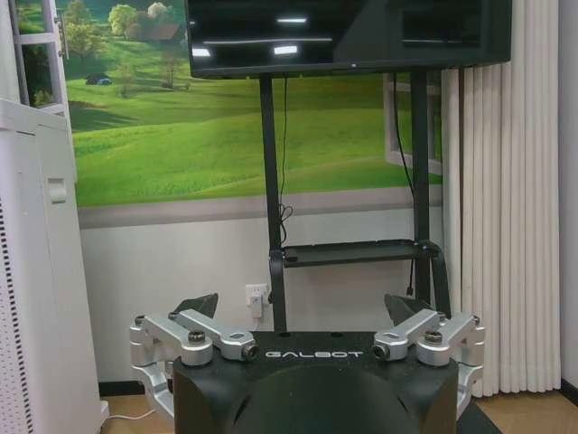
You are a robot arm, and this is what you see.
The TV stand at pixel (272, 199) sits 120.4 cm from the camera.
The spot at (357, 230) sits 136.0 cm from the camera.
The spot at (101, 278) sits 138.2 cm from the camera.
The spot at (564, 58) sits 114.9 cm from the camera.
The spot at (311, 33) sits 103.3 cm from the camera.
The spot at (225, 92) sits 129.8 cm from the camera.
